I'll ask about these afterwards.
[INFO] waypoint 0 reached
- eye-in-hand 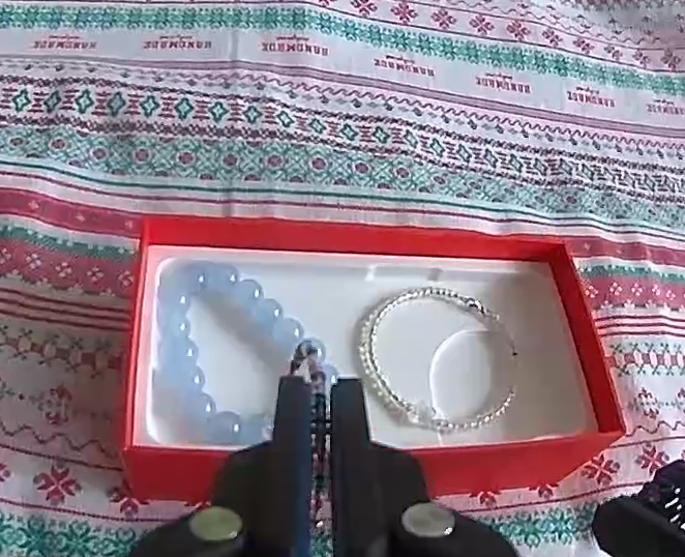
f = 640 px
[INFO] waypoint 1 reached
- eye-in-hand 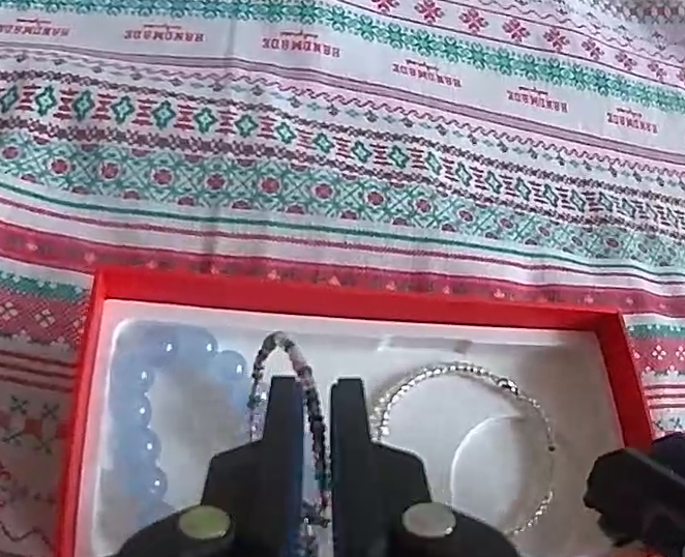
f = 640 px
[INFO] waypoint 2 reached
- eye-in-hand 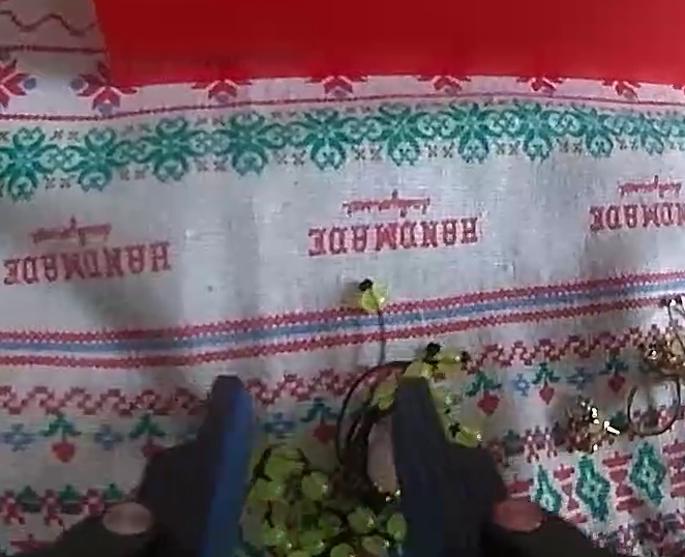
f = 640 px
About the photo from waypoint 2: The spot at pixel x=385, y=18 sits 129 mm from the camera.
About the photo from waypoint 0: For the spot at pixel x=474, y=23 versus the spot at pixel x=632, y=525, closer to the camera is the spot at pixel x=632, y=525.
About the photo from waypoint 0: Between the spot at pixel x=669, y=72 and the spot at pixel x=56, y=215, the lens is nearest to the spot at pixel x=56, y=215.
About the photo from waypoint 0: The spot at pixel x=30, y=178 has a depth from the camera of 266 mm.
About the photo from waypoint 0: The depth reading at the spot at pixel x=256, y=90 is 333 mm.
